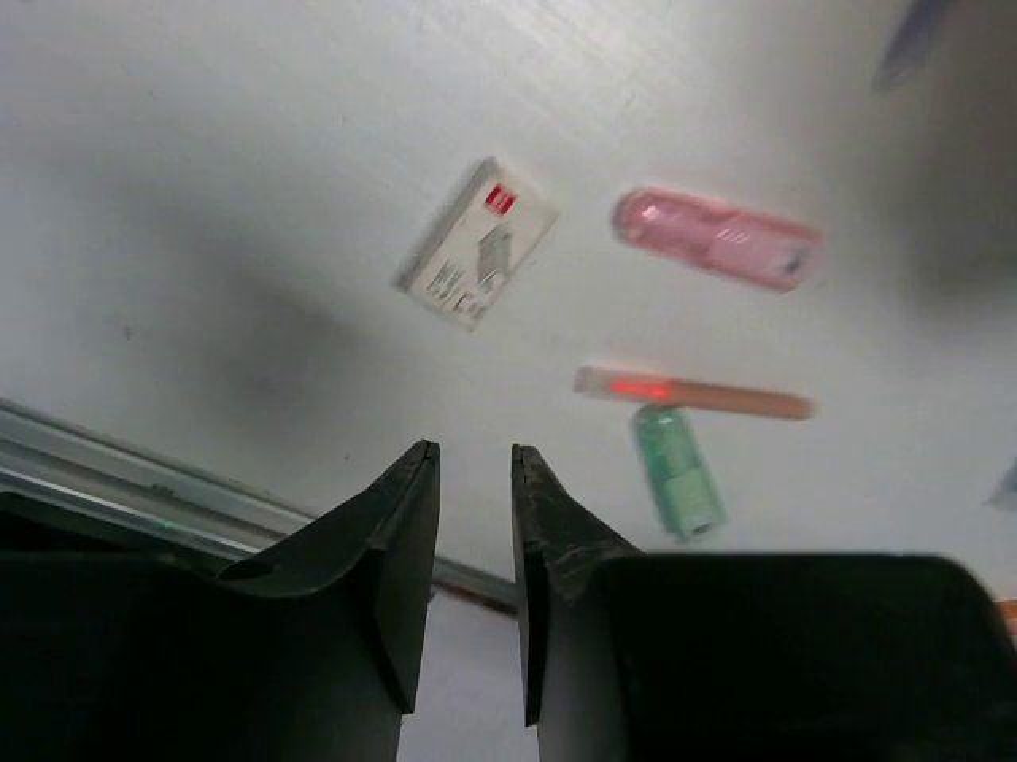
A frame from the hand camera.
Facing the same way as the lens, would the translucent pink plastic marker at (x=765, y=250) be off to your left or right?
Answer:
Right
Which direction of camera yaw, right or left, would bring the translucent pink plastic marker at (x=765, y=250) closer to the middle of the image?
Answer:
Right
